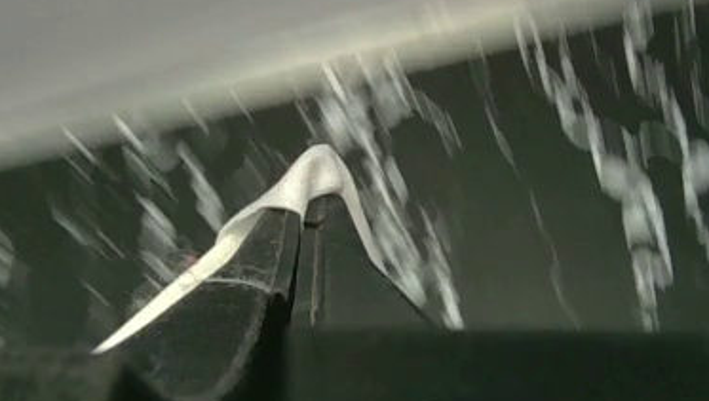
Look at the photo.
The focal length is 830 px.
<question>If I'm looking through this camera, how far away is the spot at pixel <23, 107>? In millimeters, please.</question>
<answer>Around 506 mm.</answer>
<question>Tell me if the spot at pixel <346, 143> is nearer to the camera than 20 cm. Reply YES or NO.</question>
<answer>NO.</answer>
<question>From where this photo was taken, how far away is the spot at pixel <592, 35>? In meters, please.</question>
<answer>Around 0.479 m.</answer>
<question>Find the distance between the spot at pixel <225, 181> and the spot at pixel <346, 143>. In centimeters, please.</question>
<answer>Around 7.3 cm.</answer>
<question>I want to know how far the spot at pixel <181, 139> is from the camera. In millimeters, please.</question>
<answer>Around 486 mm.</answer>
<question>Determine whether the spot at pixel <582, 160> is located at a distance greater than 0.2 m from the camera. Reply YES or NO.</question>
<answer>YES.</answer>
